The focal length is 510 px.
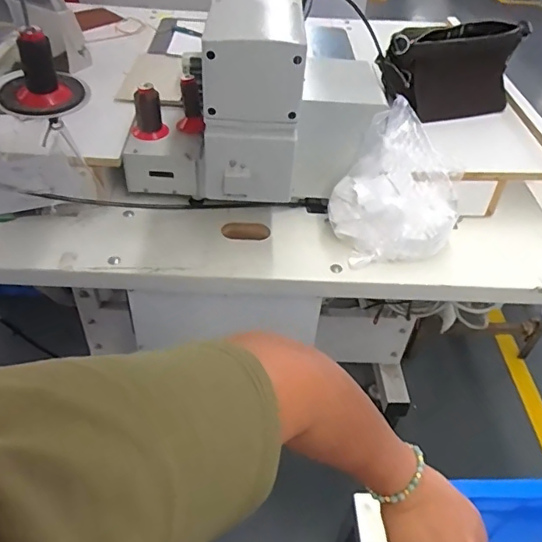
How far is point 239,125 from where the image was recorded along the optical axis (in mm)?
742

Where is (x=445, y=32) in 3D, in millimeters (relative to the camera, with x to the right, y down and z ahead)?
(354, -484, 1031)

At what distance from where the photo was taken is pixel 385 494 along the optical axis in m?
0.494

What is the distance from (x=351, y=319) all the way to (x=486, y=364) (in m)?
0.585

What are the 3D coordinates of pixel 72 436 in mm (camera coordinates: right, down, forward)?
(-71, 59, 183)

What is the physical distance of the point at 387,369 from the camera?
4.595 ft

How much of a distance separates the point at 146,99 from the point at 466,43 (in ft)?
2.147

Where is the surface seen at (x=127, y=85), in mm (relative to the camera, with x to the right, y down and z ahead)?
(-304, -394, 1073)

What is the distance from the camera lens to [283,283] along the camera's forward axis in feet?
2.895

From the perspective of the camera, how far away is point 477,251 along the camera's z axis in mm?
973

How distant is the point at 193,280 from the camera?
86.3 cm

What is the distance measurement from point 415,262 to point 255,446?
27.58 inches

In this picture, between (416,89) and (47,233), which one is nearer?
(47,233)

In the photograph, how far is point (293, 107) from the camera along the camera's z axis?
28.62 inches

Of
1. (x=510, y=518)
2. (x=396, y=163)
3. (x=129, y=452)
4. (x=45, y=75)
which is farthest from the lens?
(x=396, y=163)

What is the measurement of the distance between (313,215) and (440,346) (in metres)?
0.886

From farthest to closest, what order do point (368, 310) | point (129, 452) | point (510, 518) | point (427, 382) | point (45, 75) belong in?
point (427, 382)
point (368, 310)
point (45, 75)
point (510, 518)
point (129, 452)

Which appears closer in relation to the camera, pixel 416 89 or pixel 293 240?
pixel 293 240

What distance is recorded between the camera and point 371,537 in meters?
0.728

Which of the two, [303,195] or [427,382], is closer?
[303,195]

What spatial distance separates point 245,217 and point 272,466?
71.4 cm

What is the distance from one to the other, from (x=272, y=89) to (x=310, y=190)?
0.306 metres

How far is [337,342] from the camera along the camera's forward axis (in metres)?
1.332
